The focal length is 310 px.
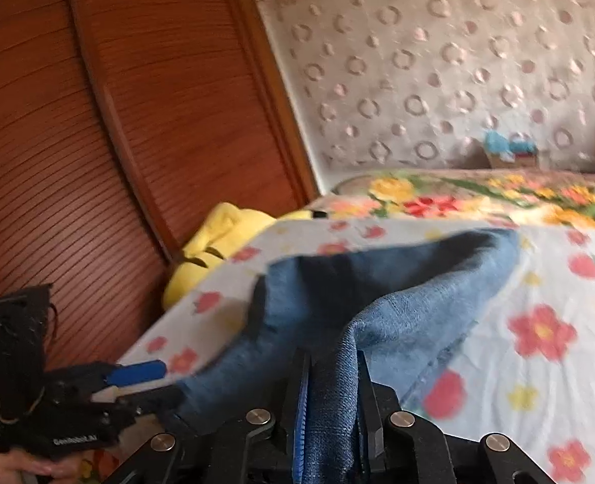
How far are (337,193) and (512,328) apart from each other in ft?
3.912

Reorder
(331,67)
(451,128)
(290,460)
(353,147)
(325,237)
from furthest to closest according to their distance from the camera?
(353,147) > (331,67) > (451,128) > (325,237) > (290,460)

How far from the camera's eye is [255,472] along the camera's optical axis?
5.8 cm

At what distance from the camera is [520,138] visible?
149.4 cm

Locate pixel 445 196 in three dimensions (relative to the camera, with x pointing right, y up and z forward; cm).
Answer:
(56.9, 19.0, 111.9)

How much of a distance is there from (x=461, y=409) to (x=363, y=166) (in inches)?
85.85

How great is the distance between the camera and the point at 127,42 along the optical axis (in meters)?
0.731

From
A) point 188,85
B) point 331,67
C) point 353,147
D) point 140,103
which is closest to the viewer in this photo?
point 140,103

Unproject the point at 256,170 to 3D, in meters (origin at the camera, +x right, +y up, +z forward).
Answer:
(-0.164, 0.287, 1.227)

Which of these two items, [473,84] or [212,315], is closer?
[212,315]

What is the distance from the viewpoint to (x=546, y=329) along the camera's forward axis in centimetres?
20.2

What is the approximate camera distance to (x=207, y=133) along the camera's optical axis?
102.5 centimetres

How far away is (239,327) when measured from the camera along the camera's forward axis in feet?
1.205

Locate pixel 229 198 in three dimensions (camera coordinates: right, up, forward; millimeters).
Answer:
(-248, 160, 1112)

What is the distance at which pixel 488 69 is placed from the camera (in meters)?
1.395

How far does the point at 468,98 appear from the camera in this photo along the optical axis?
156.2cm

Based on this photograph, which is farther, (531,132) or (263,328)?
(531,132)

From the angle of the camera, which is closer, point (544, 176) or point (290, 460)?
point (290, 460)

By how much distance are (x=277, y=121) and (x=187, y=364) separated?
3.860ft

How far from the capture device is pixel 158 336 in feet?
1.344

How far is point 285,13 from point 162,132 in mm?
1640

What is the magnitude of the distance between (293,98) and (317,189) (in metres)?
0.757

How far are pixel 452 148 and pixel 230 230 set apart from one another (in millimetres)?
1632
